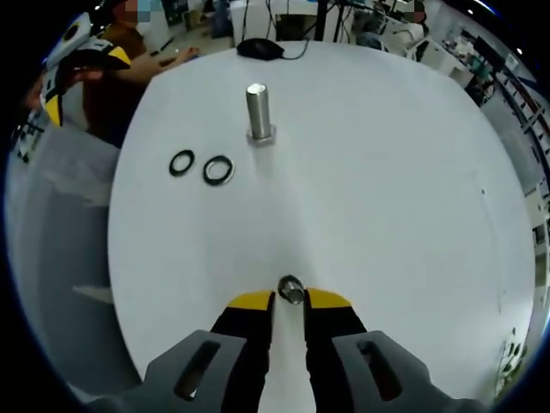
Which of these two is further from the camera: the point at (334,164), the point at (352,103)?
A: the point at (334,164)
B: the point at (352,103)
B
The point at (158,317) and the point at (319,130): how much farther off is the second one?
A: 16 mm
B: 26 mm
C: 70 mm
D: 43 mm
C
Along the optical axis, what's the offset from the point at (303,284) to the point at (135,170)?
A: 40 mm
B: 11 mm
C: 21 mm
A
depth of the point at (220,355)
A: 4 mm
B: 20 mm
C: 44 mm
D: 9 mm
C
